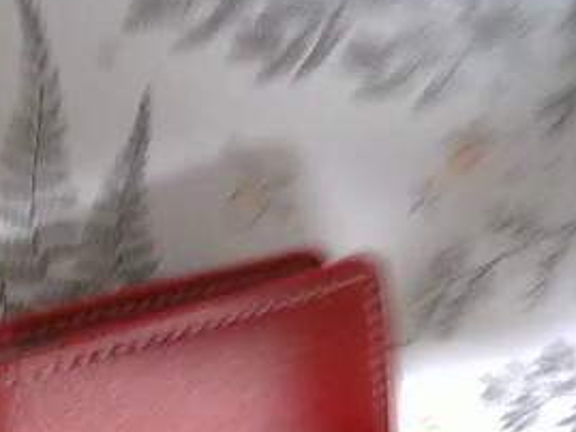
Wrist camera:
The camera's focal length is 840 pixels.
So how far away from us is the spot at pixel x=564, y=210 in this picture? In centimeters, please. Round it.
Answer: The camera is 23 centimeters from the spot at pixel x=564, y=210.
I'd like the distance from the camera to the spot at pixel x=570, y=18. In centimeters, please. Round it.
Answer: Somewhere near 22 centimeters.
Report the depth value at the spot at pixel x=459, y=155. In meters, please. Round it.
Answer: Maybe 0.20 meters.
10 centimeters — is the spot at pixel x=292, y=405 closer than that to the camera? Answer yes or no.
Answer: No
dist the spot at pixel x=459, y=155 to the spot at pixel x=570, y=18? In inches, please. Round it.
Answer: Best guess: 2 inches.
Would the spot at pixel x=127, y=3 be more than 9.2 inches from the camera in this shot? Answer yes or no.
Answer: No
